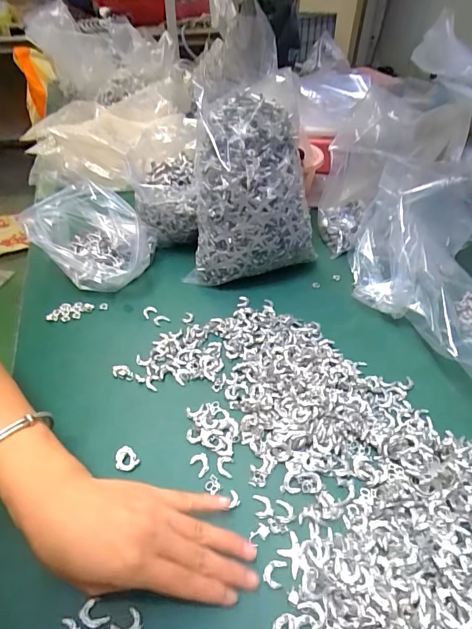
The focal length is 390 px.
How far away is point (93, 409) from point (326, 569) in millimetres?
254

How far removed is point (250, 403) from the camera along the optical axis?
15.44 inches

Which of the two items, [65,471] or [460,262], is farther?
[460,262]

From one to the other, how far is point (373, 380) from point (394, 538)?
0.522 ft

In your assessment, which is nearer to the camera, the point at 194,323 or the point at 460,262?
the point at 194,323

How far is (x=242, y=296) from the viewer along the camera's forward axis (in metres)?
0.52

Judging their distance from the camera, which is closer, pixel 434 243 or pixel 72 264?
pixel 72 264

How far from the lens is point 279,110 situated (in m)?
0.45

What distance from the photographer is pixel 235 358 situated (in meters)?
0.44

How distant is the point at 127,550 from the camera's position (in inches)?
9.63

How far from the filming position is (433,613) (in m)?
0.25

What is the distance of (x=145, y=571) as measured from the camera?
246mm

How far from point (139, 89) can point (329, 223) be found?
73.0 centimetres

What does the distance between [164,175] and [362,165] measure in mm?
295

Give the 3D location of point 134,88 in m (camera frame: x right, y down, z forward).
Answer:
(-0.274, -0.609, 1.057)

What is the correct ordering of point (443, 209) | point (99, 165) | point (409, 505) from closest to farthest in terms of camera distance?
point (409, 505), point (443, 209), point (99, 165)

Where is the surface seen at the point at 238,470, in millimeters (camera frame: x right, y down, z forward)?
(2, 137, 344)

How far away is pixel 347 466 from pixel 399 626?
0.12 metres

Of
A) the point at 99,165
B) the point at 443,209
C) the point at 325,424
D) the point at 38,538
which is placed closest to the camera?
the point at 38,538

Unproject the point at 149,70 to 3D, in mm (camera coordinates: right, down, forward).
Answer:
(-227, -639, 1028)

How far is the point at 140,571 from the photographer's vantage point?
0.802 ft

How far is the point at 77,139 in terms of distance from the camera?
0.71 m

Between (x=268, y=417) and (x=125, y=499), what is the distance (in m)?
0.15
